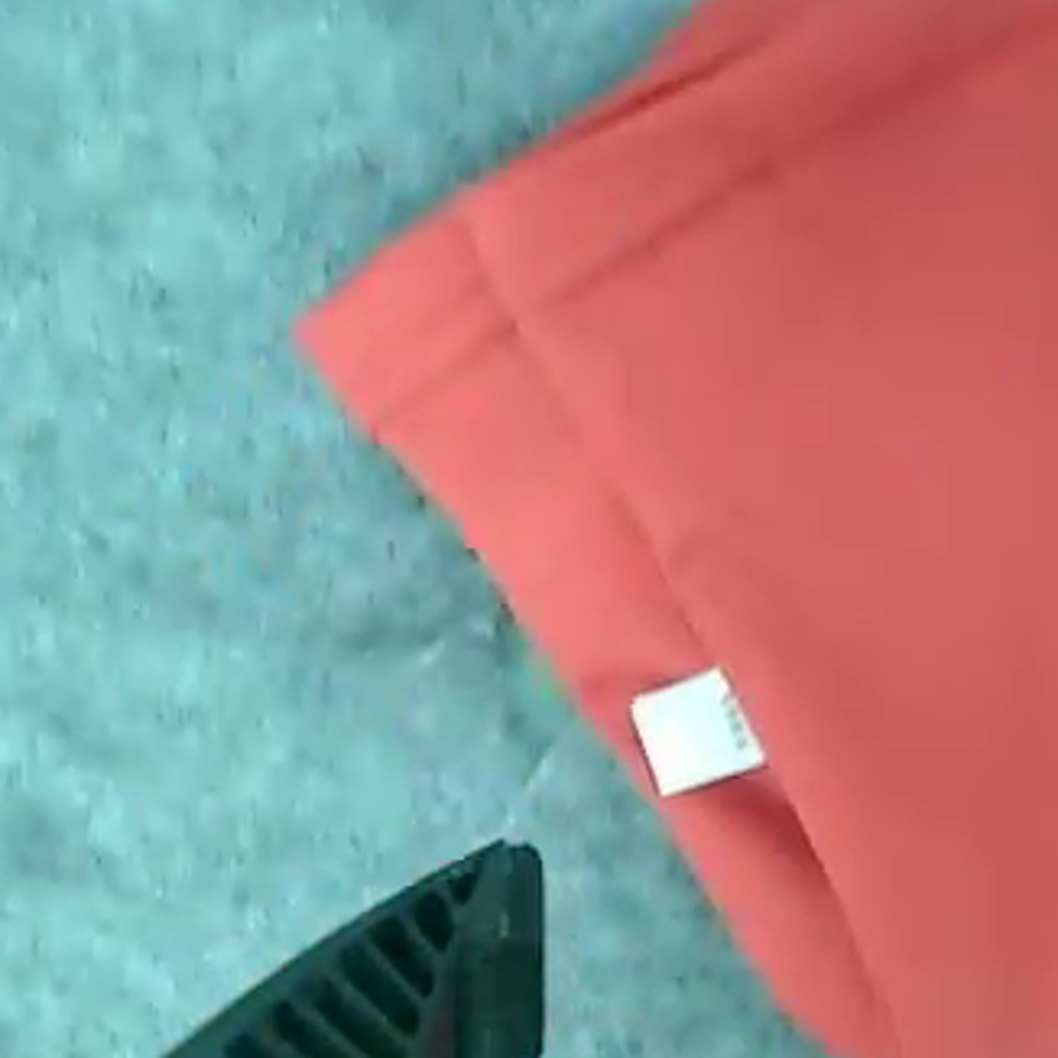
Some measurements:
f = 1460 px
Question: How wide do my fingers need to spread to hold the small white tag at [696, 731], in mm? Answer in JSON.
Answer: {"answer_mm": 15}

